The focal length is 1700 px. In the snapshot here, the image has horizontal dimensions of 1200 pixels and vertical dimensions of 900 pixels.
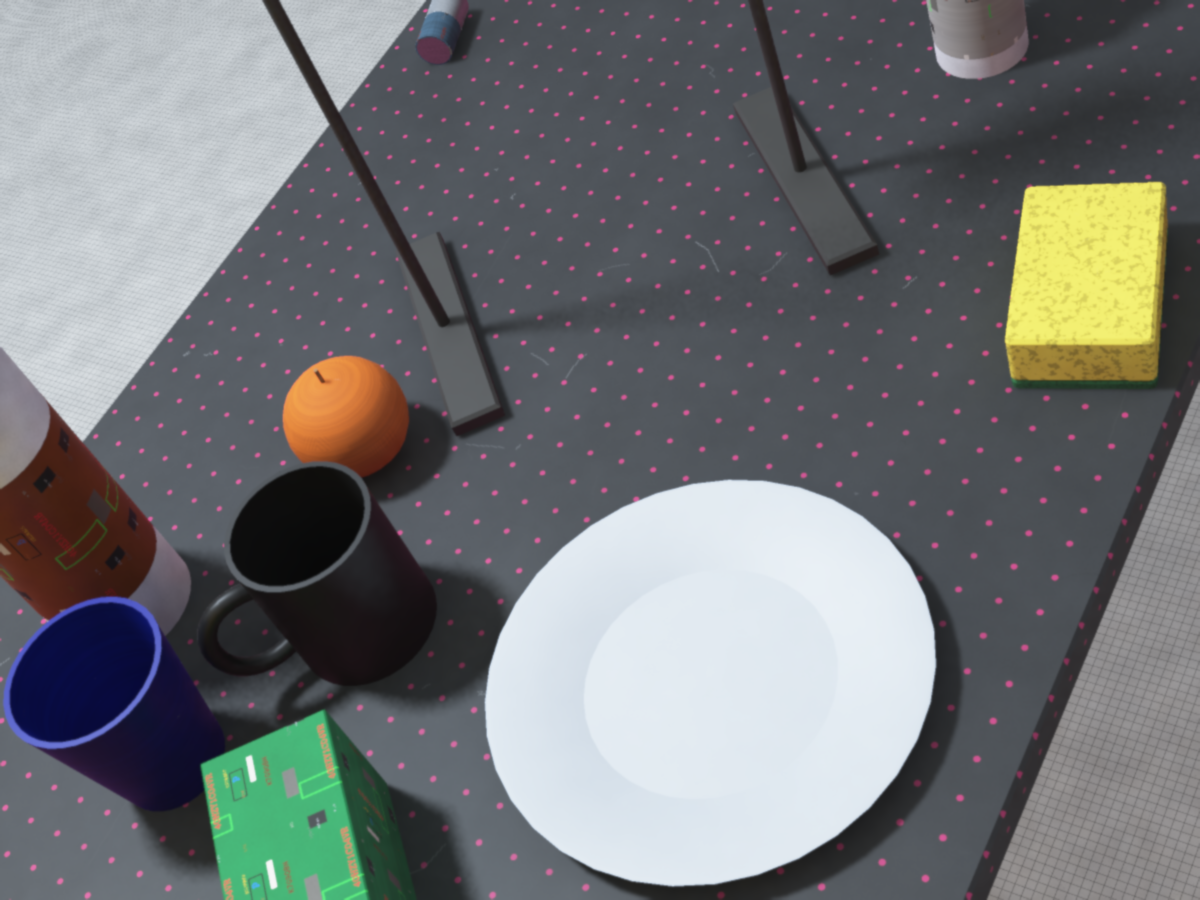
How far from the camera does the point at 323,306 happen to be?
1058mm

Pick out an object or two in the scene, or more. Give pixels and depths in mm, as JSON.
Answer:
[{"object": "plate", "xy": [710, 682], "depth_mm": 808}, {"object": "mug", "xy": [335, 607], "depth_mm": 820}]

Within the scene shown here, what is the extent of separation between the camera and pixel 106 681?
0.864m

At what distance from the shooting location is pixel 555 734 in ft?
2.654

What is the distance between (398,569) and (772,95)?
396 mm

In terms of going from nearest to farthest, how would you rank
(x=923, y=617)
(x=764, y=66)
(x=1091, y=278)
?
(x=923, y=617) → (x=1091, y=278) → (x=764, y=66)

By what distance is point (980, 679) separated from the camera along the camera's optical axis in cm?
77.3

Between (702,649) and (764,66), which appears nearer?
(702,649)

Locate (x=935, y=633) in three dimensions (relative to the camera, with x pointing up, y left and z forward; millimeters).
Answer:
(-86, -157, 794)

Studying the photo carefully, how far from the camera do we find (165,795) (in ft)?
2.768

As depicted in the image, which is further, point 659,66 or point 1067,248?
point 659,66

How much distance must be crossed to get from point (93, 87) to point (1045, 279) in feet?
8.009

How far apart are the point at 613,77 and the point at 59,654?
20.48 inches

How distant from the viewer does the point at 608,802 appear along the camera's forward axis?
0.779 m

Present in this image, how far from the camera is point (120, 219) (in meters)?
2.704

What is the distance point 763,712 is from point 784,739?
18mm

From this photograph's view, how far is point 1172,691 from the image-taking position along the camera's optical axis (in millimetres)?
1711

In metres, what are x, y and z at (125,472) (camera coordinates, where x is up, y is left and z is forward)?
(-0.014, 0.285, 1.018)
